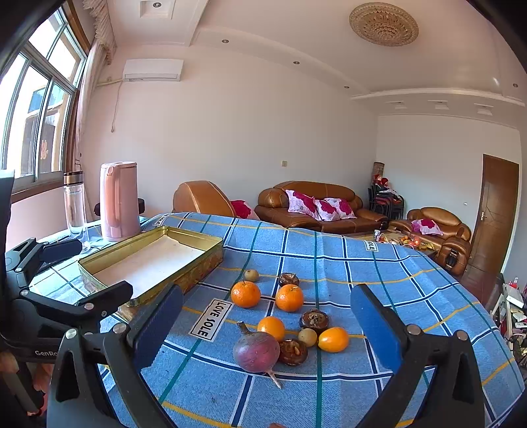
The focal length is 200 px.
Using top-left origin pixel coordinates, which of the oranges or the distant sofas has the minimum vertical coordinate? the distant sofas
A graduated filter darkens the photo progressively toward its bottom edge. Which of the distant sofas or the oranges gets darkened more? the oranges
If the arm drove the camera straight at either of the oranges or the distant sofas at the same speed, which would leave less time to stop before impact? the oranges
